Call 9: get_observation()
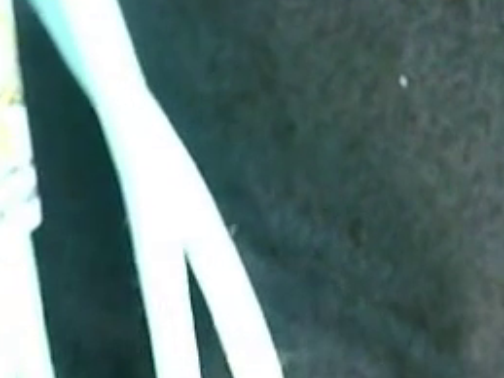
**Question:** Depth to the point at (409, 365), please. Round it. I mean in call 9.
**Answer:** ~14 cm

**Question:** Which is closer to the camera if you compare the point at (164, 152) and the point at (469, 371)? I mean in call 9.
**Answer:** The point at (164, 152)

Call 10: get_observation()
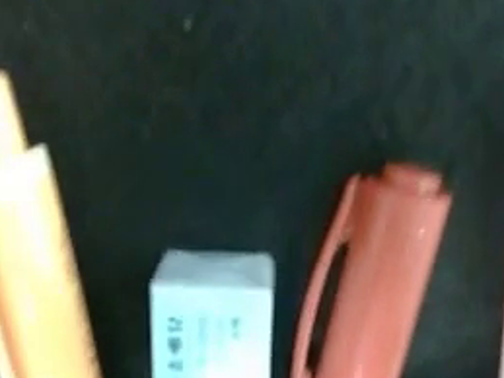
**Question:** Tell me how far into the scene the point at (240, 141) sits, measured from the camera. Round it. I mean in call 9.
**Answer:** ~13 cm

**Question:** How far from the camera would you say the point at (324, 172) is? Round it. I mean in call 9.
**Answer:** ~13 cm

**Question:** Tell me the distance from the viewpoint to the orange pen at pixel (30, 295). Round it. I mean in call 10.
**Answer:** ~13 cm

